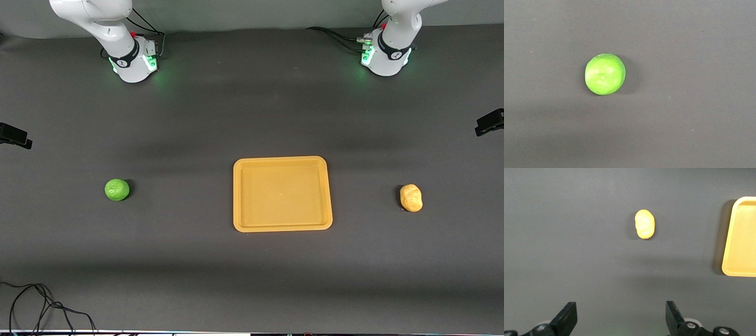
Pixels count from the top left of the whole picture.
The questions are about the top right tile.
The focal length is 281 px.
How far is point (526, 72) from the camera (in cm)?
56.6
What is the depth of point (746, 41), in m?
0.547
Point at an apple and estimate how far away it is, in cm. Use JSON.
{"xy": [604, 74], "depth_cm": 49.5}
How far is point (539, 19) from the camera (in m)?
0.540
